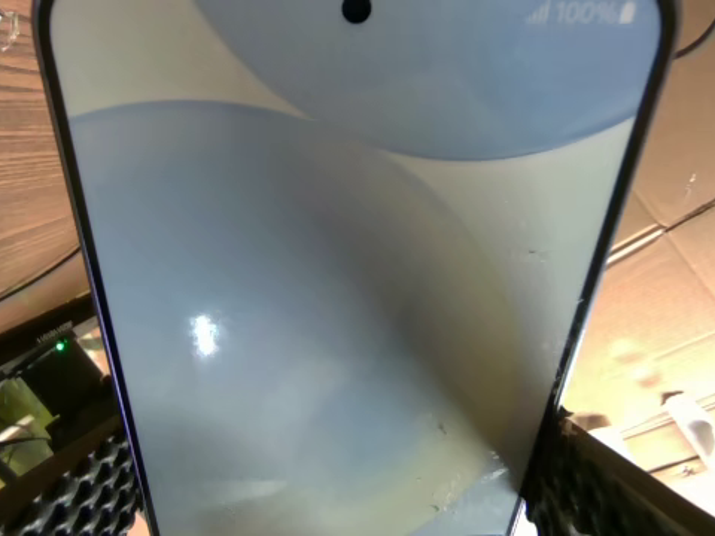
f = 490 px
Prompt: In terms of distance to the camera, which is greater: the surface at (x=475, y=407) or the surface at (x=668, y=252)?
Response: The surface at (x=668, y=252).

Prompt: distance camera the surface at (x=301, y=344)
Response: Roughly 77 mm.

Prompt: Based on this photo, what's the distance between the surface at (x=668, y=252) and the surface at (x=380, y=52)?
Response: Roughly 915 mm.

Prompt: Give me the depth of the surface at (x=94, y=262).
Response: Roughly 68 mm.

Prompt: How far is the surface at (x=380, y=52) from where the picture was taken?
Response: Roughly 58 mm.

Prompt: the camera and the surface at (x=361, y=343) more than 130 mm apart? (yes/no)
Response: No.

